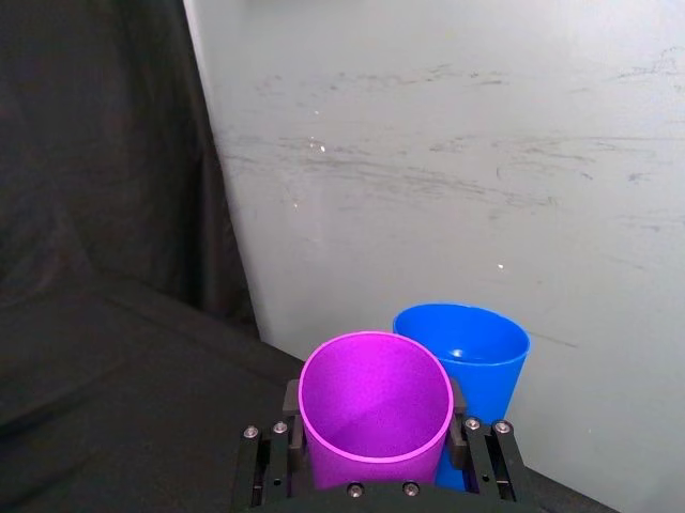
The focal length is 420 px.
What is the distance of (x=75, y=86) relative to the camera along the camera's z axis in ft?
2.209

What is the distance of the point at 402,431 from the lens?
0.171 m

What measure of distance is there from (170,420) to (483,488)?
36.2 cm

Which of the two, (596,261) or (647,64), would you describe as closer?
(647,64)

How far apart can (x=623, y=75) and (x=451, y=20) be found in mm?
202

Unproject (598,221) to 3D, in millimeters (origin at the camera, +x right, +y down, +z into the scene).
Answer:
(292, -40, 475)

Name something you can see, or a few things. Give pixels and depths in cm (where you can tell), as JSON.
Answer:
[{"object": "purple cup", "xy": [375, 398], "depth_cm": 17.2}, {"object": "blue cup", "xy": [471, 352]}]

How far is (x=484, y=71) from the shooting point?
0.500m

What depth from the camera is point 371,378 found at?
0.557 ft

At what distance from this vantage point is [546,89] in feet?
1.519

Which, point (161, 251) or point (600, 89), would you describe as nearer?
point (600, 89)

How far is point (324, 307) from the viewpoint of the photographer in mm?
865

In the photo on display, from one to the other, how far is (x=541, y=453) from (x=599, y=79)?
532mm

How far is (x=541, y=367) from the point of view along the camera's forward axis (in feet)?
1.931

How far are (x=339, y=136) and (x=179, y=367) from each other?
0.422m

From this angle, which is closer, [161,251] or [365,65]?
[365,65]

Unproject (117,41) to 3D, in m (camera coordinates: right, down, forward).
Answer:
(-0.378, -0.365, 0.703)

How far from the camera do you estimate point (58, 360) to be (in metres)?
0.506
